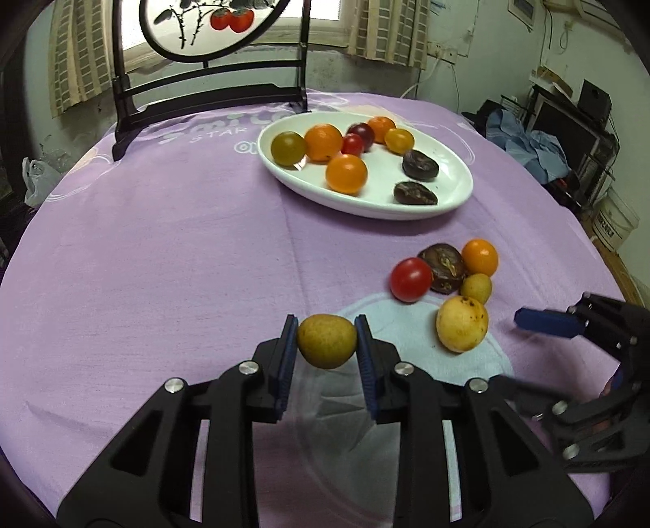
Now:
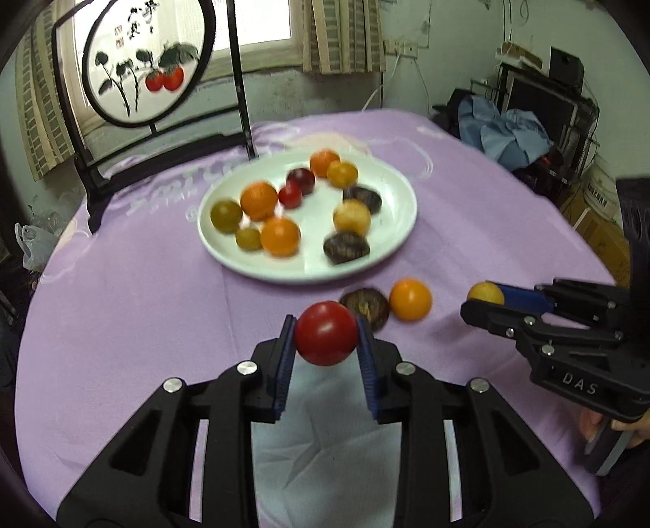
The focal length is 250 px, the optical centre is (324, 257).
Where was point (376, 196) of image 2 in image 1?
[435, 163]
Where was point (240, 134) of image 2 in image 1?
[294, 89]
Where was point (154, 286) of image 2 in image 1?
[192, 206]
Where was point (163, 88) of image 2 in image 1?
[228, 28]
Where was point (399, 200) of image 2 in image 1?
[455, 172]
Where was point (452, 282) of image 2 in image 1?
[501, 251]
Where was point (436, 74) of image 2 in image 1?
[470, 82]
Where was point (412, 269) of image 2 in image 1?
[467, 231]
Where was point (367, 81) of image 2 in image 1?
[405, 75]
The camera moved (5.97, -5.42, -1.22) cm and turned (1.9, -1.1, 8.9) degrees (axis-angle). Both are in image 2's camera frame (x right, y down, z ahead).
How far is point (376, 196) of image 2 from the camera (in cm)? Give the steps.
In image 1: (435, 163)
Lens distortion: too large to triangulate
Depth by eye ≈ 28.0 cm
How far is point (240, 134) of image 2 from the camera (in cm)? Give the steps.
In image 1: (294, 89)
Lens distortion: too large to triangulate
Depth by eye ≈ 39.7 cm
